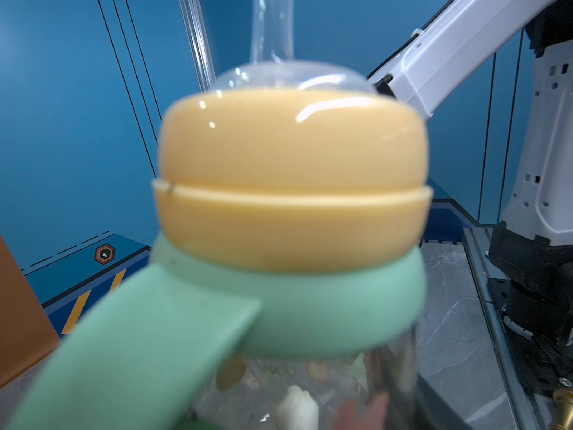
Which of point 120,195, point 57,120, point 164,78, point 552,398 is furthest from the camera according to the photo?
point 164,78

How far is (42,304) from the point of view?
474 mm

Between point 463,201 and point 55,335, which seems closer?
point 55,335

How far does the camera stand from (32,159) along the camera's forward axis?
45.2 centimetres

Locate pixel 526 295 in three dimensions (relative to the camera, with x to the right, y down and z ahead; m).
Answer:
(0.322, 0.100, 0.330)

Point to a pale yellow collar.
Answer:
(292, 179)

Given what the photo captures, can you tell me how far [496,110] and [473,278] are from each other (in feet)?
1.10

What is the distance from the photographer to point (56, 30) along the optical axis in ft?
1.55

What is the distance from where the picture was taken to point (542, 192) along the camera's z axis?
266mm

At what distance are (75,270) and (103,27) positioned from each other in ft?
1.72

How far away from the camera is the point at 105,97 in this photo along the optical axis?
554 millimetres

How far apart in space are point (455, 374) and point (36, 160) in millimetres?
776

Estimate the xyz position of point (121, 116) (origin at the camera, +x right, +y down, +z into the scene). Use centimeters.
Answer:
(-41.1, -22.9, 58.7)

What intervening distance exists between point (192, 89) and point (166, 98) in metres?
0.11

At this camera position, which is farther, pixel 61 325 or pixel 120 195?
pixel 120 195

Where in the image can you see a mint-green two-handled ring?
(280, 316)

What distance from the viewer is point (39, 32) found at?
0.45 m

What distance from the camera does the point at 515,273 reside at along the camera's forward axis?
317 mm

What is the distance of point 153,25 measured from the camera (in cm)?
64.7
